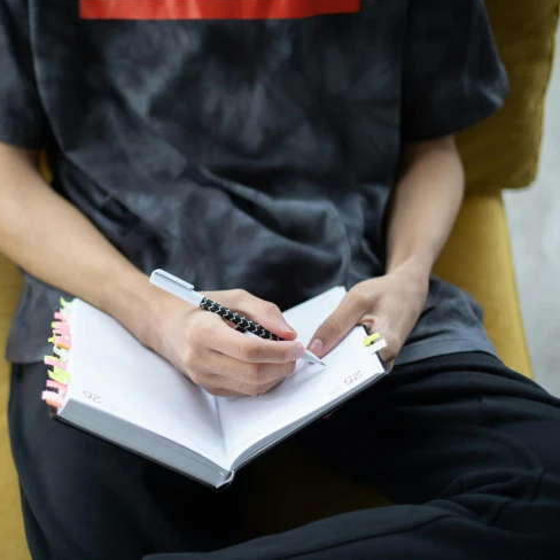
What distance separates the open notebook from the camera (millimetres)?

~923 mm

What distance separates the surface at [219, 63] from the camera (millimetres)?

~1058 mm

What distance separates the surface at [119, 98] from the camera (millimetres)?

~1084 mm

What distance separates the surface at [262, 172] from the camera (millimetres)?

~1072 mm

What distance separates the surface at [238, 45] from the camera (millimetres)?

~1054 mm

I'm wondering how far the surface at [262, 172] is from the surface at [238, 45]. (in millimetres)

~115 mm

